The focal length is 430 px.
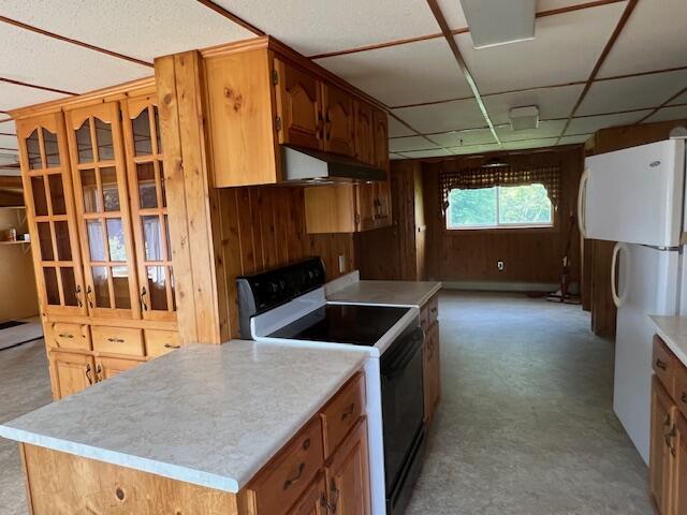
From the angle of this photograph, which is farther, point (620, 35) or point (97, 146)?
point (97, 146)

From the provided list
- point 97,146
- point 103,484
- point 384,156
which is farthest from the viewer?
point 384,156

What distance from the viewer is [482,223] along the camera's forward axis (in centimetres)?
713

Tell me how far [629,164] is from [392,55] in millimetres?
1403

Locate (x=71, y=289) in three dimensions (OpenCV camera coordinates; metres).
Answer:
(-1.63, 0.19, 2.60)

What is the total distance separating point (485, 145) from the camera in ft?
16.7

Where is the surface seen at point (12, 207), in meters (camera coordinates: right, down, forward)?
(-4.90, -0.74, 6.43)

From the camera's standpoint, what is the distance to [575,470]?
2.35m

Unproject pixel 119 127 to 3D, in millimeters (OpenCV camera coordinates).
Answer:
(-1170, -682, 2270)

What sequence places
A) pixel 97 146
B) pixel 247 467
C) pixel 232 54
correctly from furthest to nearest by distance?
pixel 97 146, pixel 232 54, pixel 247 467

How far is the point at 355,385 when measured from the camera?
1.67 m

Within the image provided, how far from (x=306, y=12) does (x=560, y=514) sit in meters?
2.39

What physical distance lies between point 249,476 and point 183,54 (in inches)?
63.1

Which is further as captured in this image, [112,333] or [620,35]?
[112,333]

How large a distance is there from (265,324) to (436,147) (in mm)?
3664

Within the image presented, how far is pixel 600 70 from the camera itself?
2285mm

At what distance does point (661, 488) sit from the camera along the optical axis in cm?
180

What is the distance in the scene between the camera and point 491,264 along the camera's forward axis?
7.01m

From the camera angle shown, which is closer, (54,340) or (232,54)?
(232,54)

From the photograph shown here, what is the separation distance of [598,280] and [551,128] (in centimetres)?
166

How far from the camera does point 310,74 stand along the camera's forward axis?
2.01 m

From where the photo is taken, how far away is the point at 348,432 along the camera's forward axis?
5.23ft

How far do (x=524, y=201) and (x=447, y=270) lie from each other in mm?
1638
